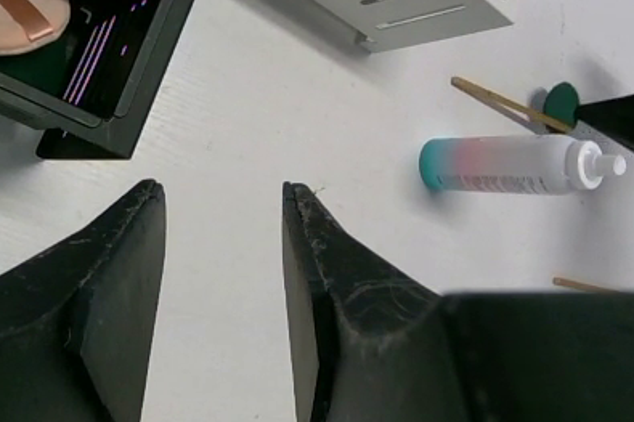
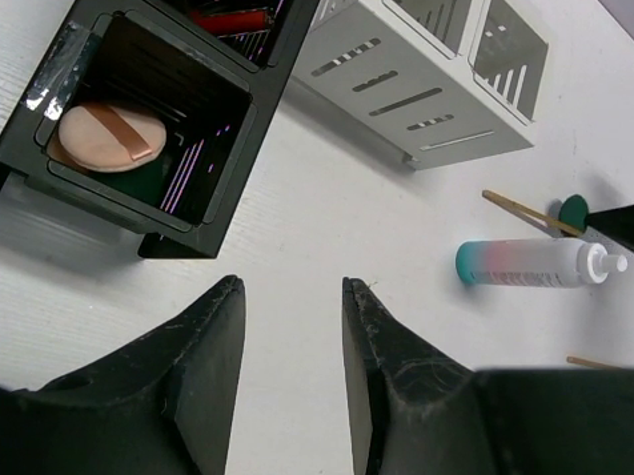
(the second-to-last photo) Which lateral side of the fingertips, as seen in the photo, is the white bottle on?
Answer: Right
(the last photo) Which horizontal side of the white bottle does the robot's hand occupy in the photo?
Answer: Left
